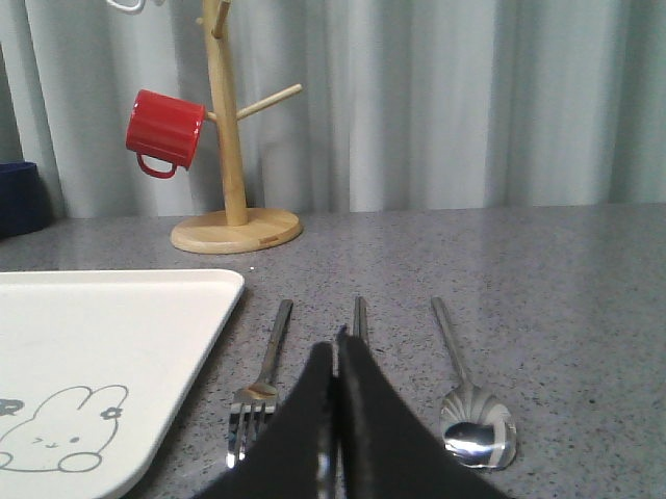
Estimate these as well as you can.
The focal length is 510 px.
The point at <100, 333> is 0.0 cm above the work surface.
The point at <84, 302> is 0.0 cm above the work surface.
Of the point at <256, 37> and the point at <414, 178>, the point at <414, 178> is lower.
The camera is 18.1 cm above the work surface.
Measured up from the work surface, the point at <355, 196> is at 1.9 cm.
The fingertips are 11.4 cm off the work surface.
